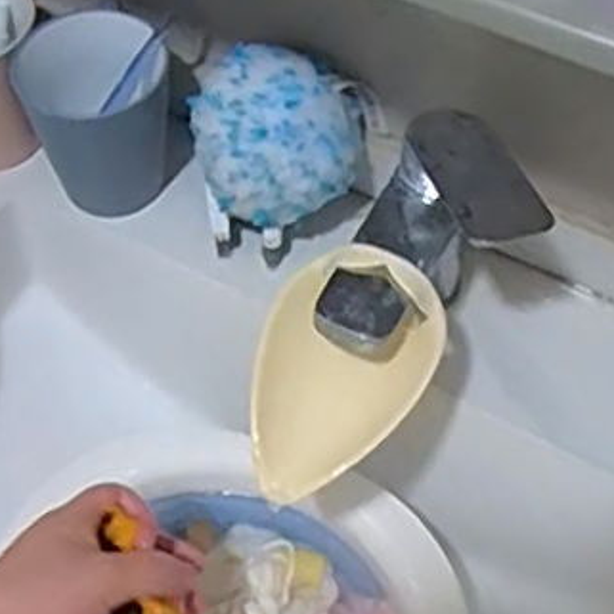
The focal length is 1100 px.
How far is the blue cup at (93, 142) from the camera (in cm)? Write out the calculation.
Endpoints: (94, 9), (94, 216)
True size ≈ 12.8 cm
Apparent size = 216 - 9 = 207 px
Depth = focal length * true size / apparent size = 1100 * 12.8 / 207 = 68.0 cm
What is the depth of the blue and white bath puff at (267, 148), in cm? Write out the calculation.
Endpoints: (269, 44), (269, 230)
True size ≈ 10.7 cm
Apparent size = 230 - 44 = 186 px
Depth = focal length * true size / apparent size = 1100 * 10.7 / 186 = 63.3 cm
